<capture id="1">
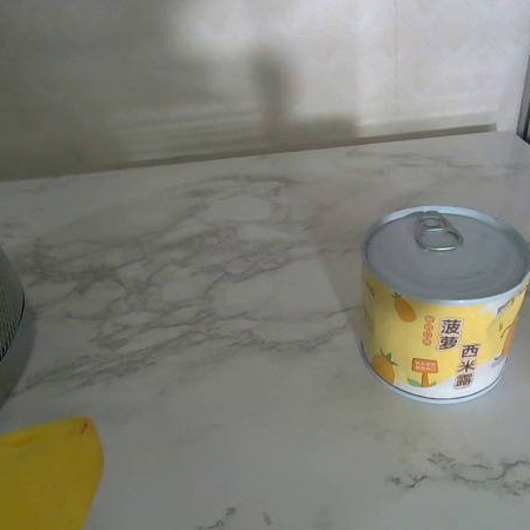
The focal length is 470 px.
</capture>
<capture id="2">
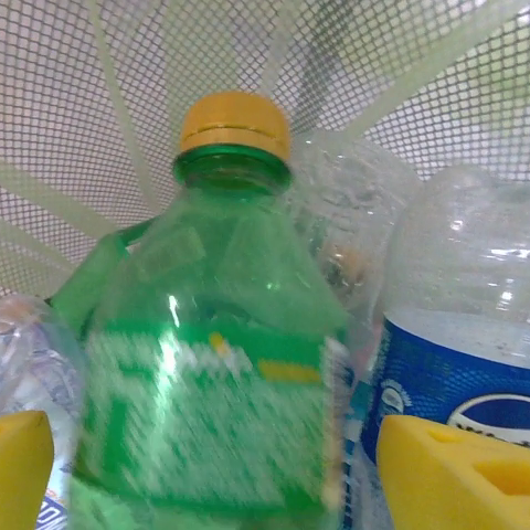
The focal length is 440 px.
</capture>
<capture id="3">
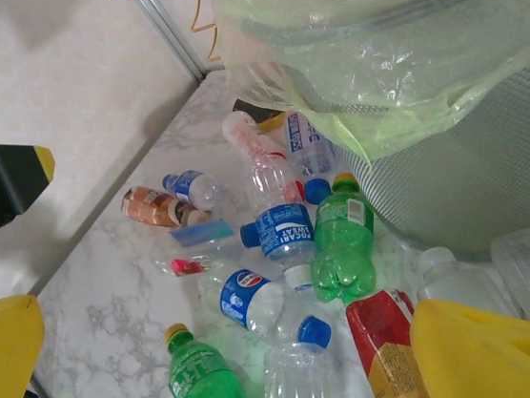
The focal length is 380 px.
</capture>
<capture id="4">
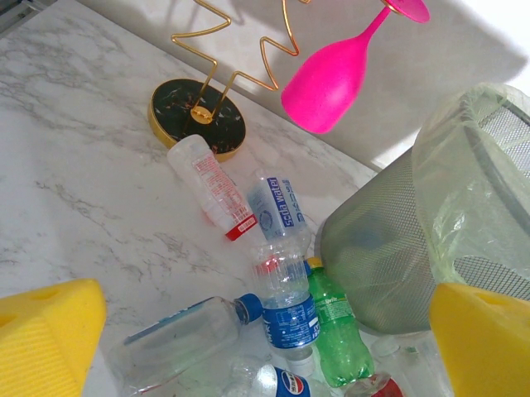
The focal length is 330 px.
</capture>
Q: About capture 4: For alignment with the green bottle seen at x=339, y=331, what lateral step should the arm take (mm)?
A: Right 88mm.
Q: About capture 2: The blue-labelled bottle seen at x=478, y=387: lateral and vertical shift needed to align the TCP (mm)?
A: Right 65mm, up 0mm.
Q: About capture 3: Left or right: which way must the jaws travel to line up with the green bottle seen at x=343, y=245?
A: Right.
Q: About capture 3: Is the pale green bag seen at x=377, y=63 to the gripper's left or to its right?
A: Right.
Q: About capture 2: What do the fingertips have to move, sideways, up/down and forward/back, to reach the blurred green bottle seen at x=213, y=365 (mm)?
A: Left 0mm, up 24mm, back 7mm.
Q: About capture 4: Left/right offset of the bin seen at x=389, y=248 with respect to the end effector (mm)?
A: Right 141mm.
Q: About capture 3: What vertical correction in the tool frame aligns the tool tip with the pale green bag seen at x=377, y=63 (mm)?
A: Up 44mm.
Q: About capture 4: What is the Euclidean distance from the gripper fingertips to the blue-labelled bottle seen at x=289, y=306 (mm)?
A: 283mm.
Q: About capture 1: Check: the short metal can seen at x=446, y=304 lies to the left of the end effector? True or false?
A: False.
